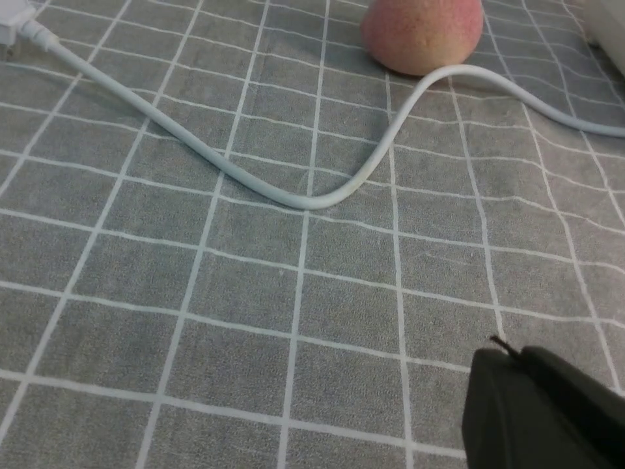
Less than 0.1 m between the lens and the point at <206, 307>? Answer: No.
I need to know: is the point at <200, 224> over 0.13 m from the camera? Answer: Yes.
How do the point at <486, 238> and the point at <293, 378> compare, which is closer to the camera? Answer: point at <293, 378>
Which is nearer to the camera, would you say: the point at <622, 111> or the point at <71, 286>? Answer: point at <71, 286>
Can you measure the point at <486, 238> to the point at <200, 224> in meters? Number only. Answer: 0.151
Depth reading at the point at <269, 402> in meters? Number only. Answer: 0.218
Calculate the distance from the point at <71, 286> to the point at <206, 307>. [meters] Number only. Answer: 0.055
